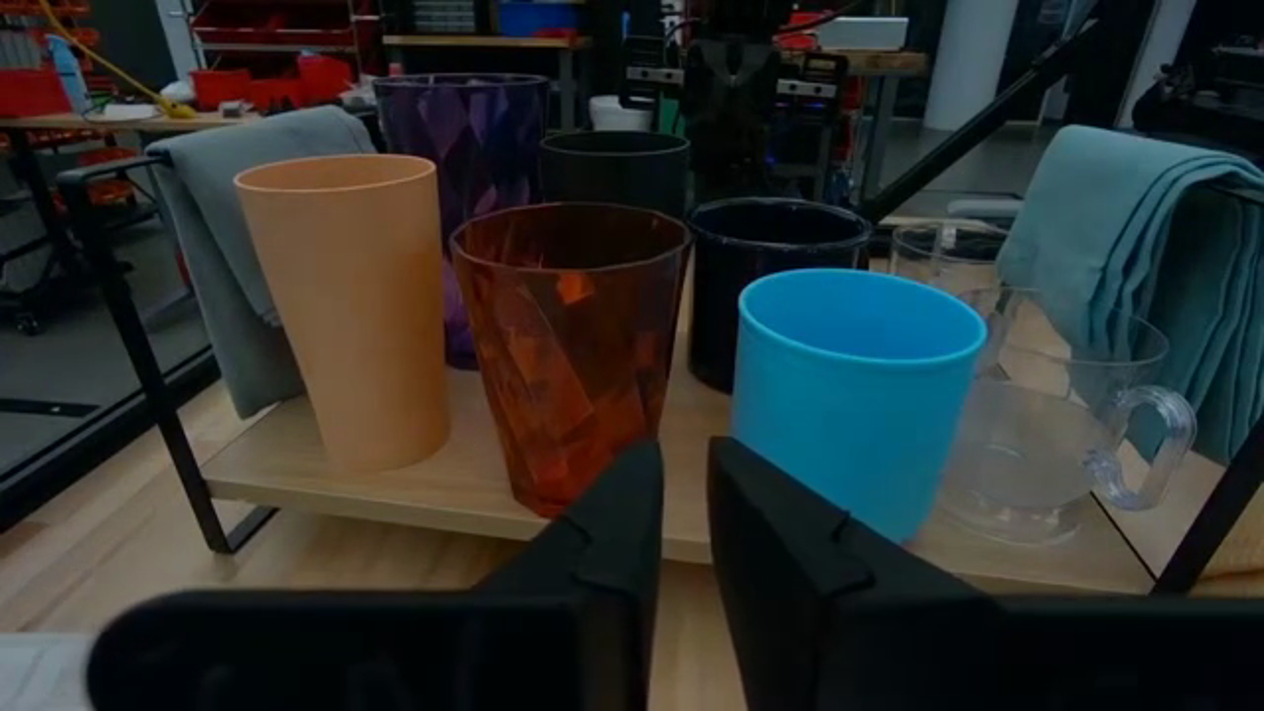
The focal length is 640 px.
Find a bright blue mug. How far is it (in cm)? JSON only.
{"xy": [858, 338], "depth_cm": 28.0}
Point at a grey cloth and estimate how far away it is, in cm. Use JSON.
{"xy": [208, 157], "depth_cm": 27.3}
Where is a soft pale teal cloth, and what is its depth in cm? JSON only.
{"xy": [1134, 243], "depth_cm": 25.8}
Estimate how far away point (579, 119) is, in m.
4.698
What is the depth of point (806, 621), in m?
0.063
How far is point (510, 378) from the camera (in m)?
0.254
